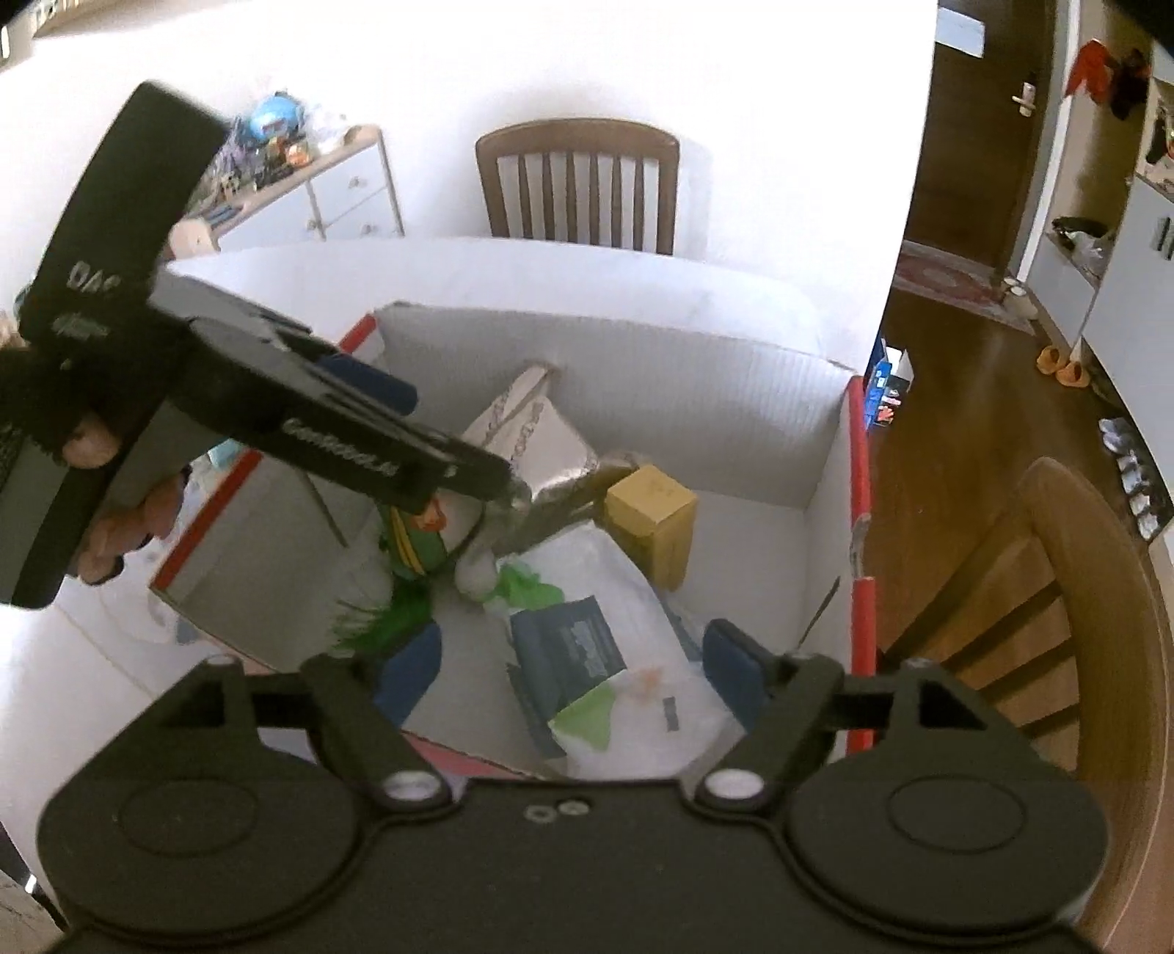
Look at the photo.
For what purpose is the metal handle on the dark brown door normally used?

It is normally used to open and close the door.

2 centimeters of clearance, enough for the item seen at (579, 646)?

no

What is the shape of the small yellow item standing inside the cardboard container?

It is shaped like an upright rectangular block.

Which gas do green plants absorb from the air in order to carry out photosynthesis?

Green plants absorb carbon dioxide for photosynthesis.

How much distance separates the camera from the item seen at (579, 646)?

Roughly 21.0 centimeters.

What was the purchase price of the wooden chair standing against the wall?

The photo cannot show its price.

